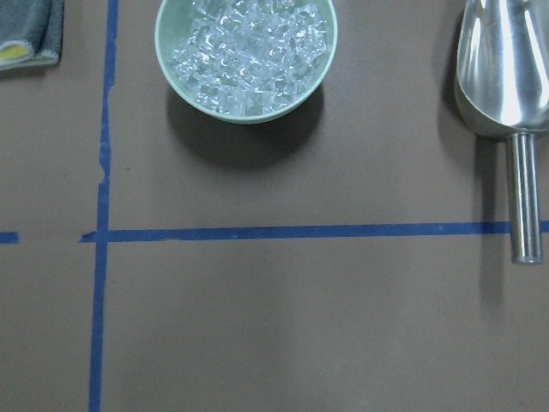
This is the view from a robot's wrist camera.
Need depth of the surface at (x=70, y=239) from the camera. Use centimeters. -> 33.3
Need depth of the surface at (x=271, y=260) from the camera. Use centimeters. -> 32.8
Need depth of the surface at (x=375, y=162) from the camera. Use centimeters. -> 33.5
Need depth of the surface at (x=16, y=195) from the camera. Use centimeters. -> 33.9
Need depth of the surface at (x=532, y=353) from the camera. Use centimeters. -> 31.5
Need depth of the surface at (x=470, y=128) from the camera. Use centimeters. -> 33.7
